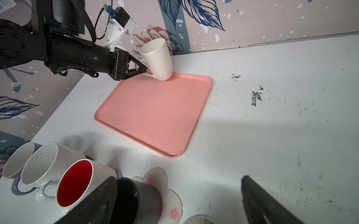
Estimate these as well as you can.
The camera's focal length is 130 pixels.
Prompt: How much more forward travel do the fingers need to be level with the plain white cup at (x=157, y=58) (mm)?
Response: 321

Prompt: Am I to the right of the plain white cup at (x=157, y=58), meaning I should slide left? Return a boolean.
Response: true

